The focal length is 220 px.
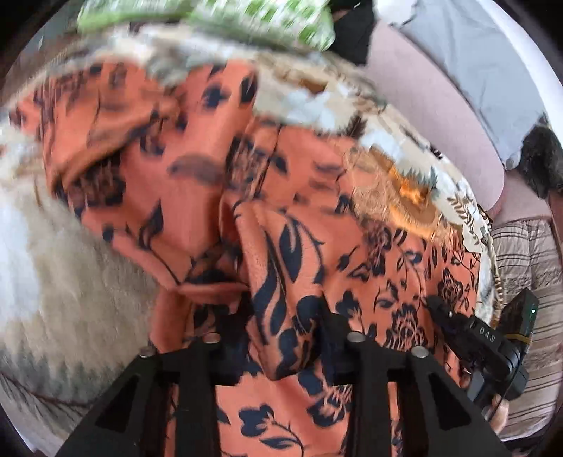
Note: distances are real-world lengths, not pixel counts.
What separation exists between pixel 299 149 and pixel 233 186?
0.09 meters

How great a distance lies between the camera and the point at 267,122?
19.2 centimetres

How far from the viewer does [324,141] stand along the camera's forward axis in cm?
21.2

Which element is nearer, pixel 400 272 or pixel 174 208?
pixel 174 208

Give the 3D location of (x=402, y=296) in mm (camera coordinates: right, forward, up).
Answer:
(127, 196, -57)

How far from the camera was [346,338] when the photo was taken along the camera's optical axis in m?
0.07

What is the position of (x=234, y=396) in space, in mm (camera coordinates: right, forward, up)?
(-30, 112, -100)

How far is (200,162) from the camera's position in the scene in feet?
0.38

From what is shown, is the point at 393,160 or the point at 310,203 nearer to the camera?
the point at 310,203

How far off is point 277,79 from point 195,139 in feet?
0.62

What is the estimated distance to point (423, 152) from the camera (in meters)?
0.38

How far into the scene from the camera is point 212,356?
0.218 ft

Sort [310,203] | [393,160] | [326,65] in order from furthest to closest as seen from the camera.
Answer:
[326,65]
[393,160]
[310,203]

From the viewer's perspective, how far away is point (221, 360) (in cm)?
6.7

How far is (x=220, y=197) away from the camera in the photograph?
0.13 metres

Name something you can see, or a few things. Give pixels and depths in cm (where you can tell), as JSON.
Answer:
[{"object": "striped blanket", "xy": [528, 253]}, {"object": "leaf-print blanket", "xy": [59, 281]}, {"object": "gold embroidered neckline", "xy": [397, 190], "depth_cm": 25.5}, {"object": "grey pillow", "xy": [493, 59]}, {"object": "pink headboard", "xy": [439, 105], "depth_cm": 33.2}]

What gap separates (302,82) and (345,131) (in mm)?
103

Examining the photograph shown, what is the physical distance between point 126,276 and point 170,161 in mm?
76
